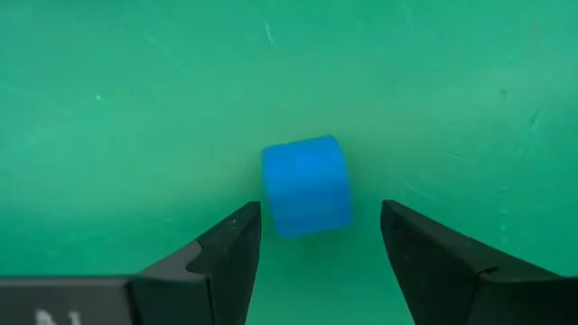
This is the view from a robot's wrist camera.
Now find how far point [268, 16] is from point [368, 120]. Give it in cm.
=> 6.5 cm
Is distance camera to point [368, 120] smaller than 10 cm? Return a boolean.
=> False
How far does the camera sit from point [219, 122]? Give it in cm.
=> 12.9 cm
How far off is point [420, 106] from whoever took this picture? Give it in cm.
=> 13.1 cm
What's the straight distance from point [271, 266] over to point [420, 106]? Give it in cm.
=> 9.7 cm
Please tell me the depth of point [271, 266] as seen from the camera. Give it in cm.
=> 12.7 cm
Can you estimate how far point [339, 40] is from point [219, 122]? Give it in cm.
=> 6.5 cm
Can you tell how far point [446, 20] is from the camera? Give it in cm.
=> 13.3 cm
